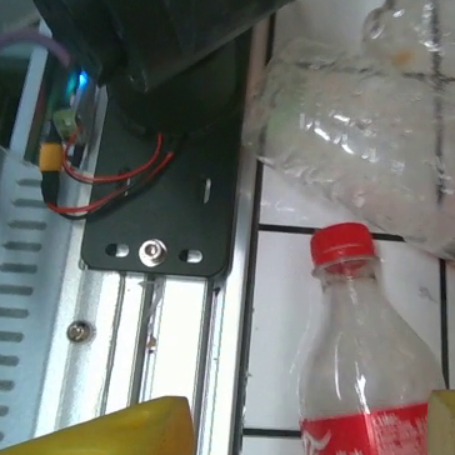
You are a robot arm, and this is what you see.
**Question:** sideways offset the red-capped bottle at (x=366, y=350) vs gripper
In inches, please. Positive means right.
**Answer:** 1

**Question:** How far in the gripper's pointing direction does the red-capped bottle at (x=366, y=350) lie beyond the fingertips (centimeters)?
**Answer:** 10

